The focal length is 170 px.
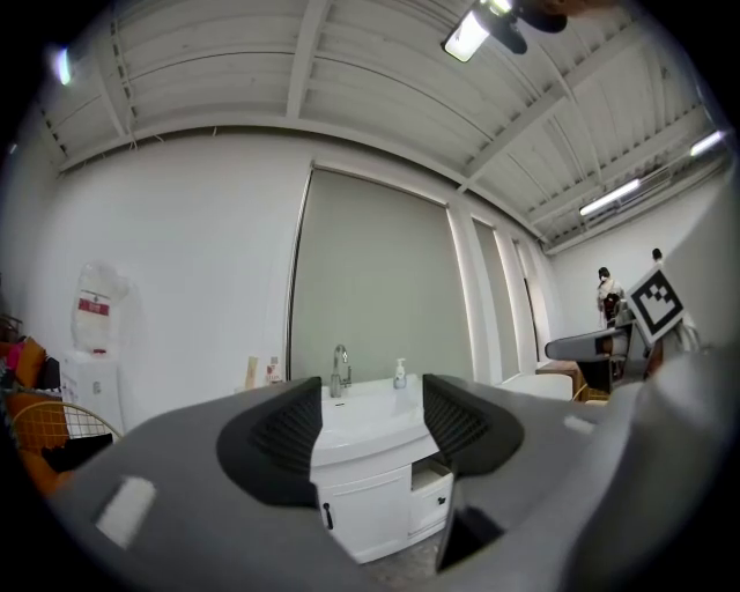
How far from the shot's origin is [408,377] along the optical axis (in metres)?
0.98

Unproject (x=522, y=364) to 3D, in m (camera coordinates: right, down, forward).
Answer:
(1.876, 0.884, 1.681)

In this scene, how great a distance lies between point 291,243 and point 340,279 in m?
0.38

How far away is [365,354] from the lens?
1067 millimetres

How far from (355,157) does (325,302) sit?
1.28 m

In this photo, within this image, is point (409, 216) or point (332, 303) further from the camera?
point (409, 216)

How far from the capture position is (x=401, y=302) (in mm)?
1267

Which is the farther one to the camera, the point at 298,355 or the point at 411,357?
the point at 411,357

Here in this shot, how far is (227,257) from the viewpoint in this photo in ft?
2.45

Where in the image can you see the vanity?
(371, 497)

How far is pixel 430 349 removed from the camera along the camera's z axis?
1259 mm

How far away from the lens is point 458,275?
1601mm

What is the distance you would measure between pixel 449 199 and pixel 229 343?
2.33 metres

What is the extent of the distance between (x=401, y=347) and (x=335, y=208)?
1.16 metres

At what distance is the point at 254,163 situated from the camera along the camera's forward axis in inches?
36.43

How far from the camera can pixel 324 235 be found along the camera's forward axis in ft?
3.84

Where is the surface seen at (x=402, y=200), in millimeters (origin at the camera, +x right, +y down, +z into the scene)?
(305, -932, 1581)

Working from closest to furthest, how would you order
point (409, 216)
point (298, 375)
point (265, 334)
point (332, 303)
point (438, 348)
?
point (265, 334) < point (298, 375) < point (332, 303) < point (438, 348) < point (409, 216)
